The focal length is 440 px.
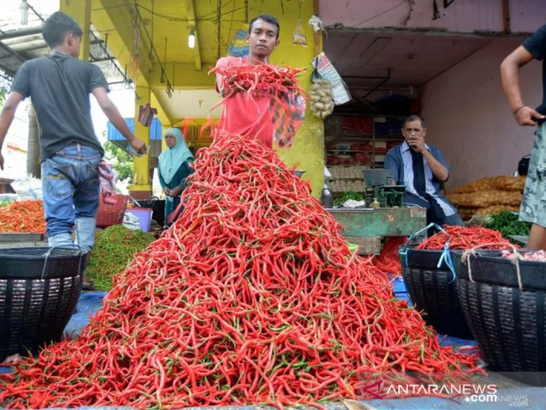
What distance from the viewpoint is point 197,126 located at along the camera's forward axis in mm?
16104

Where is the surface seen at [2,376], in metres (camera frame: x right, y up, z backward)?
(-1.22, -0.77, -1.94)

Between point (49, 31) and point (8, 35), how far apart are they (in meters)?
7.97

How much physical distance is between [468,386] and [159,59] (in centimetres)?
1157

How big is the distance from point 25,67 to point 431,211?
3958 mm

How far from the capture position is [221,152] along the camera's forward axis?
2.50 meters

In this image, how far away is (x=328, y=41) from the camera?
27.5 feet

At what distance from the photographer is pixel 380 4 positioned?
21.5 ft

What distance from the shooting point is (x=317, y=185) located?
21.1 ft

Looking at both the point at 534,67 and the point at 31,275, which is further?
the point at 534,67

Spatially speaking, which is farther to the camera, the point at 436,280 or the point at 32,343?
the point at 436,280

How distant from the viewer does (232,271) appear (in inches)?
79.8

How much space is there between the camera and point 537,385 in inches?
76.6

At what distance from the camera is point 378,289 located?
223 centimetres

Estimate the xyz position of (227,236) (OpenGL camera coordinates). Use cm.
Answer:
(-23, -16, -219)

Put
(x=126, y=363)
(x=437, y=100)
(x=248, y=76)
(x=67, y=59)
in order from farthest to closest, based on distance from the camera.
1. (x=437, y=100)
2. (x=67, y=59)
3. (x=248, y=76)
4. (x=126, y=363)

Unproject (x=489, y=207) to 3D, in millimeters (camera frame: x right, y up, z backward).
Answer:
(3617, -38, -7334)

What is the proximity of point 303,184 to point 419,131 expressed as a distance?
7.89ft

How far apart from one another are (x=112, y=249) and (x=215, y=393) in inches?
133

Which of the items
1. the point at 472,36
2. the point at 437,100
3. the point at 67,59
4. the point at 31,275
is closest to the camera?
the point at 31,275

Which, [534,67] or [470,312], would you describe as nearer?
[470,312]

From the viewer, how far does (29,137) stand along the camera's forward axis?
613 cm

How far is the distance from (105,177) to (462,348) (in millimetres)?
2839
